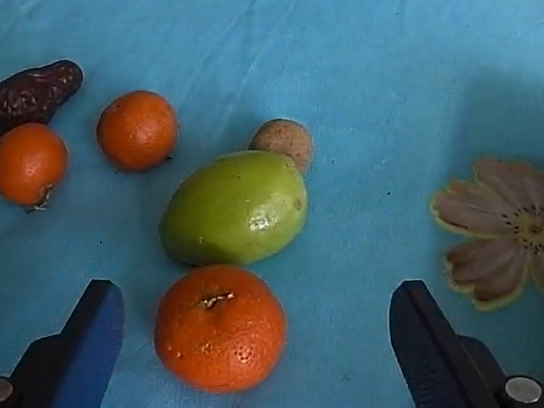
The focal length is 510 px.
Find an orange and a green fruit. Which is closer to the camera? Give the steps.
Orange: at (219, 329), depth ≈ 13.5 cm
Green fruit: at (233, 209), depth ≈ 16.6 cm
Depths: 13.5 < 16.6
Closer to the camera: orange
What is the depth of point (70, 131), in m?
0.238
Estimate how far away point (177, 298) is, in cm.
14.4
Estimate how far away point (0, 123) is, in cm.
22.6
